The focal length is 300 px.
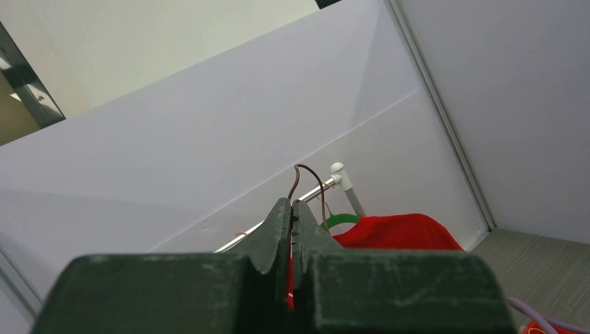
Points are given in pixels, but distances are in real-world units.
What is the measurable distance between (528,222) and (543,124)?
35.3cm

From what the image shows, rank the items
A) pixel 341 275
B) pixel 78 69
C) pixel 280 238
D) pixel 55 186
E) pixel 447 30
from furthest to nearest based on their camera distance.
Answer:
pixel 447 30, pixel 78 69, pixel 55 186, pixel 280 238, pixel 341 275

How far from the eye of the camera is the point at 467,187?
107.5cm

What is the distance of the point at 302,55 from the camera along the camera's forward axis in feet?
2.833

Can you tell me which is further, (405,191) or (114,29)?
(405,191)

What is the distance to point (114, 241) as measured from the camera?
2.254 ft

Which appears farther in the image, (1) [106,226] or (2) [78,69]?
(2) [78,69]

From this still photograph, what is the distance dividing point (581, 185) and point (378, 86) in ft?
1.979

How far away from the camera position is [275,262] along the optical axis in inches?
2.88

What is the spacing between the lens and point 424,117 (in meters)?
1.014

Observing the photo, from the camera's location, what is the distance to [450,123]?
1.029 metres

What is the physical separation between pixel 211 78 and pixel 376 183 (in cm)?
57.4

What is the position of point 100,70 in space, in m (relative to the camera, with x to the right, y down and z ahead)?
(-0.485, -0.246, 0.744)

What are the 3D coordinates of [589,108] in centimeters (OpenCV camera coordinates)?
(68.7, -14.1, 69.4)

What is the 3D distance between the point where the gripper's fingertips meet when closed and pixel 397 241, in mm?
592

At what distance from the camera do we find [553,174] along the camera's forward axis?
832 mm

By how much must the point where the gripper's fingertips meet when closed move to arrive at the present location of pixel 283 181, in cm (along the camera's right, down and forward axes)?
(-2.8, 1.8, 68.6)

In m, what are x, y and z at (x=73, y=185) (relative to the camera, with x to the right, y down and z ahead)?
(-0.492, 0.037, 0.662)

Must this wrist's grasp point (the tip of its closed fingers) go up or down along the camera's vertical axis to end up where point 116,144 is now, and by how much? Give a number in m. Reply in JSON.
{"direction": "up", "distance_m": 0.075}

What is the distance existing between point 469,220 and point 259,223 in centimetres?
77.6

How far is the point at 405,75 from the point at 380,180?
363mm

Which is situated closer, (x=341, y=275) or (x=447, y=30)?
(x=341, y=275)

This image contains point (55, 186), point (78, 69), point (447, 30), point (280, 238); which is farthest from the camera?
point (447, 30)

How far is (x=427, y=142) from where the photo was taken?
1016 millimetres

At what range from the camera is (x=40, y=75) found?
69.9cm

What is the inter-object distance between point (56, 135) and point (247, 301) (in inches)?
31.62

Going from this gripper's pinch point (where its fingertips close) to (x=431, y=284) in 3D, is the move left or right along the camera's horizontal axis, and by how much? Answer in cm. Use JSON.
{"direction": "right", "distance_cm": 1.7}
